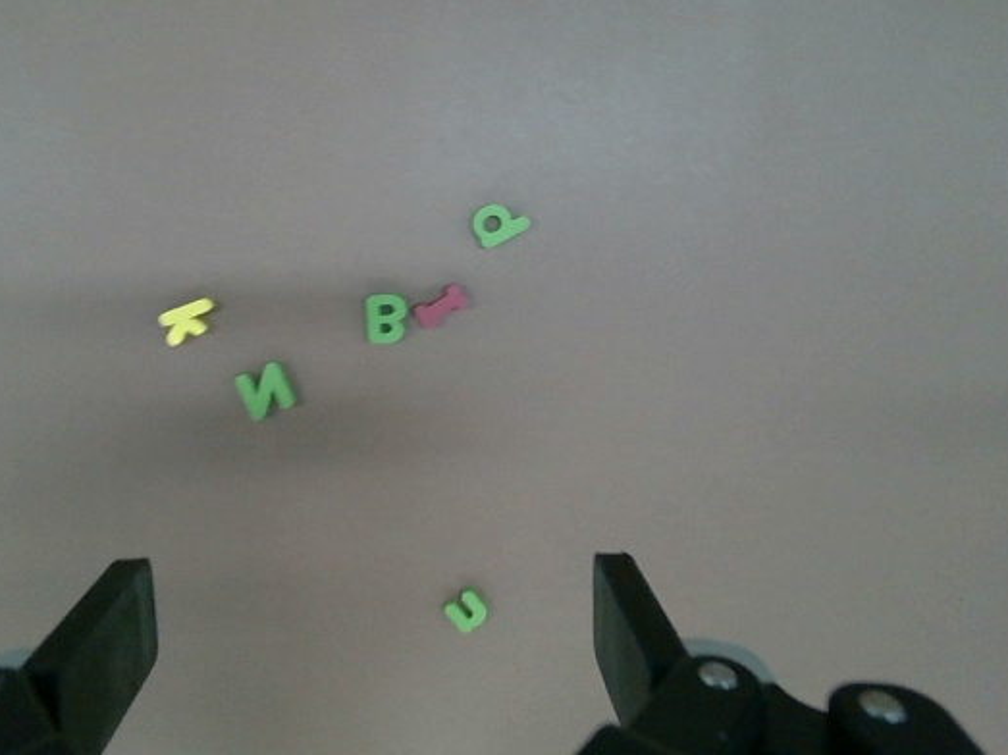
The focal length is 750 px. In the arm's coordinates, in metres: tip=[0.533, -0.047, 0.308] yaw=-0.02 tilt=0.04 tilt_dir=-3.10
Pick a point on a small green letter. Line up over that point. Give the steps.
Small green letter: pixel (384, 307)
Going straight down, the gripper lands at: (421, 330)
Offset right in the image ≈ -0.022 m
Offset up in the image ≈ 0.016 m
Image right, in the arm's axes = (cos(yaw), sin(yaw)) = (cos(-0.02), sin(-0.02)) = (1.000, -0.020)
Image up, in the arm's axes = (-sin(yaw), cos(yaw)) = (0.020, 1.000)
Move = offset right × image right + offset up × image up = -0.022 × (1.000, -0.020) + 0.016 × (0.020, 1.000) = (-0.022, 0.016) m
New position = tip + move = (0.533, -0.047) + (-0.022, 0.016) = (0.511, -0.031) m
Distance to move = √((-0.022)² + 0.016²) = 0.027 m
Lined up before moving (within 0.02 m)? 0.027 ≥ 0.02, so no
